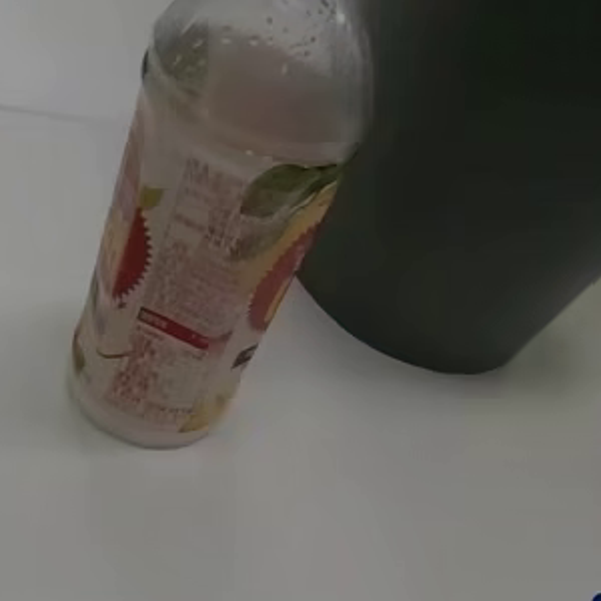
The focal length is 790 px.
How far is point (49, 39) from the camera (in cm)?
46.1
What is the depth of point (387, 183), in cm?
33.8
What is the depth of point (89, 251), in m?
0.367
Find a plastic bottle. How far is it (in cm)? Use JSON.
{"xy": [249, 107], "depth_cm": 20.6}
